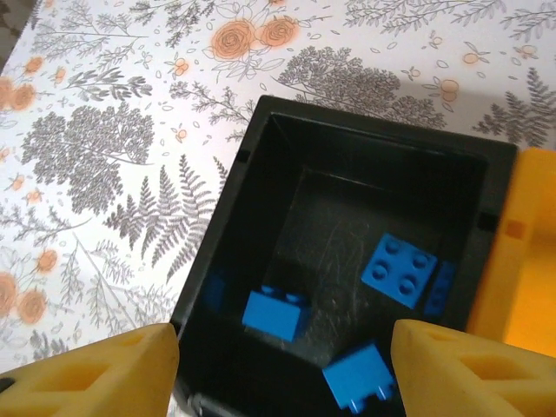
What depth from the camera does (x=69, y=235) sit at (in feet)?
0.957

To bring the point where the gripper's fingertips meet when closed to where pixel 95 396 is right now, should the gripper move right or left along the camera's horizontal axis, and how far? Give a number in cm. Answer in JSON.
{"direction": "left", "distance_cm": 3.3}

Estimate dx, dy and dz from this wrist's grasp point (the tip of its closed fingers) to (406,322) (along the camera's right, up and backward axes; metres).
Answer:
(0.031, 0.006, 0.007)

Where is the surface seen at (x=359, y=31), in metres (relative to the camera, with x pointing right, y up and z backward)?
(0.060, 0.135, -0.258)

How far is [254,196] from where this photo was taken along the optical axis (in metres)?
0.182

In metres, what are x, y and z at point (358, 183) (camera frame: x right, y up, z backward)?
(0.052, 0.016, -0.227)

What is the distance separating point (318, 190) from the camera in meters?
0.235

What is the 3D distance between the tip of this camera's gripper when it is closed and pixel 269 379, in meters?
0.140

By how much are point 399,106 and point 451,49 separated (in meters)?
0.054

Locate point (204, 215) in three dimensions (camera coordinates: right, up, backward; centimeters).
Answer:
(-5.8, -0.5, -25.9)

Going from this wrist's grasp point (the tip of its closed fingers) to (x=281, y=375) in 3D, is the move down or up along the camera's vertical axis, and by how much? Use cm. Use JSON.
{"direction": "down", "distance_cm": 6.9}

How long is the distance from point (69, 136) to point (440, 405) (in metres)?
0.362

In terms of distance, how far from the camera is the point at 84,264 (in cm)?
28.0

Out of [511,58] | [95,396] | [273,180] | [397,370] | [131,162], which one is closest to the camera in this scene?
[95,396]

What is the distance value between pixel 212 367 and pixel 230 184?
10.8cm

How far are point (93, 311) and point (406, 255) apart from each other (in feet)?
0.783

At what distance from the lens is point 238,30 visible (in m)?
0.292

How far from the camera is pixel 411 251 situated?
0.189 m

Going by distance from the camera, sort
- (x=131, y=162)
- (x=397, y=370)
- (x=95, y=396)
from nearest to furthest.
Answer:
(x=95, y=396), (x=397, y=370), (x=131, y=162)

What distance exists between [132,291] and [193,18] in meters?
0.247

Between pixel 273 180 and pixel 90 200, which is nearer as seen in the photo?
pixel 273 180

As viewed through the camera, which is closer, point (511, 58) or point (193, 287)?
point (193, 287)

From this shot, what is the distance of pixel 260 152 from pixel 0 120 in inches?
13.67

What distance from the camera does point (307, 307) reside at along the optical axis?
20.7cm

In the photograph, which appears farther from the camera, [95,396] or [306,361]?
[306,361]

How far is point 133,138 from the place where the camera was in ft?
0.977

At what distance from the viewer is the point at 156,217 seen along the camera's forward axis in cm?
27.1
